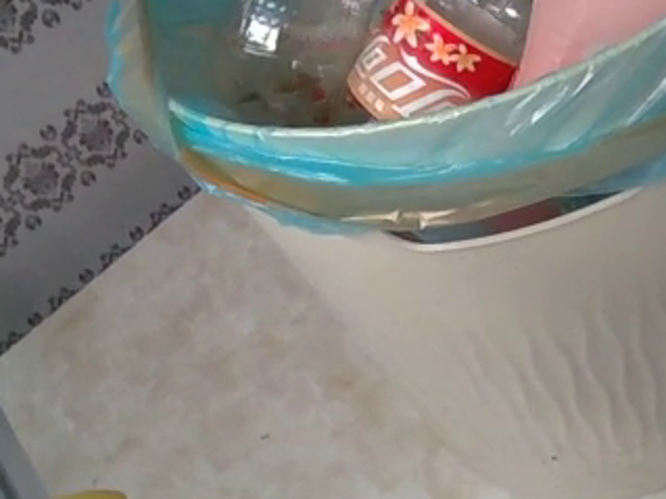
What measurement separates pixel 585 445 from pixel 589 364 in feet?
0.237

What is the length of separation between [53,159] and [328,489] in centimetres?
39.9

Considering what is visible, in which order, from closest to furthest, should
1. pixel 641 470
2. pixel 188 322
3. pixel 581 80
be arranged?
pixel 581 80, pixel 641 470, pixel 188 322

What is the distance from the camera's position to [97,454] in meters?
0.598

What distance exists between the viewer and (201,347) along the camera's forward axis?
24.49 inches

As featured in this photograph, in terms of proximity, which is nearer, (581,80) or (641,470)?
(581,80)

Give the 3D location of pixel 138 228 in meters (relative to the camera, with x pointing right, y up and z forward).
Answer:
(-0.184, 0.021, 0.811)

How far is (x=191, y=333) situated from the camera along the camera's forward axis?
639 millimetres

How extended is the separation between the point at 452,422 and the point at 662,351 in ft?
0.370

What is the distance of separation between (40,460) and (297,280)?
8.76 inches

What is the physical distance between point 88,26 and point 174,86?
0.467 meters

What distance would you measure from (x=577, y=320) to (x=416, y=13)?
0.126 meters

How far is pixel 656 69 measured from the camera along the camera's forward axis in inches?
8.22

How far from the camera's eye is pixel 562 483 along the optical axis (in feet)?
1.333

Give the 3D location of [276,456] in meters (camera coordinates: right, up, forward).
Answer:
(-0.035, -0.131, 0.533)

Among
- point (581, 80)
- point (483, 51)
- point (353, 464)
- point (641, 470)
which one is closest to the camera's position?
point (581, 80)

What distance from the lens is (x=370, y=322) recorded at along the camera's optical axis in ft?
1.046

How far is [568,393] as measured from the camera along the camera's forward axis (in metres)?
0.330

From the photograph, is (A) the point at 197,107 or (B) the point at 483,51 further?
(B) the point at 483,51

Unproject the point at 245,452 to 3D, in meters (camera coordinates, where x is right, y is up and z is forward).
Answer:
(-0.055, -0.131, 0.546)

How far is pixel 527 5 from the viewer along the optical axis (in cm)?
28.7

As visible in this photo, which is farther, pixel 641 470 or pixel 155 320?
pixel 155 320

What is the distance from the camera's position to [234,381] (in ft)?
1.933
